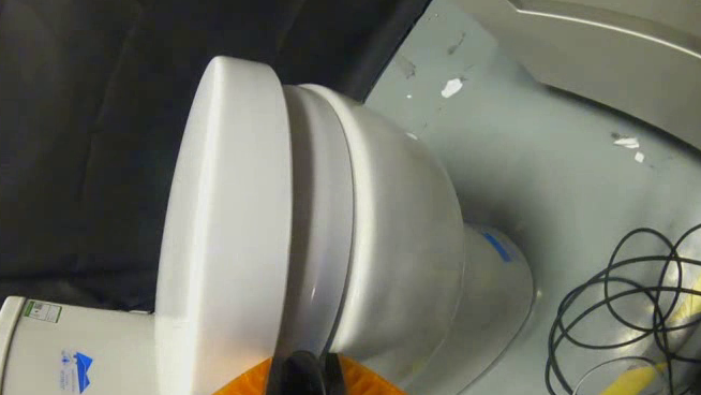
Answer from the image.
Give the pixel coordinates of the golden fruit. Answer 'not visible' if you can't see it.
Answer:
not visible
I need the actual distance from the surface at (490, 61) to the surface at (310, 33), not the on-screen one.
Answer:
~590mm
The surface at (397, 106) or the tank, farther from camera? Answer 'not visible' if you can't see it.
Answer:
The surface at (397, 106)
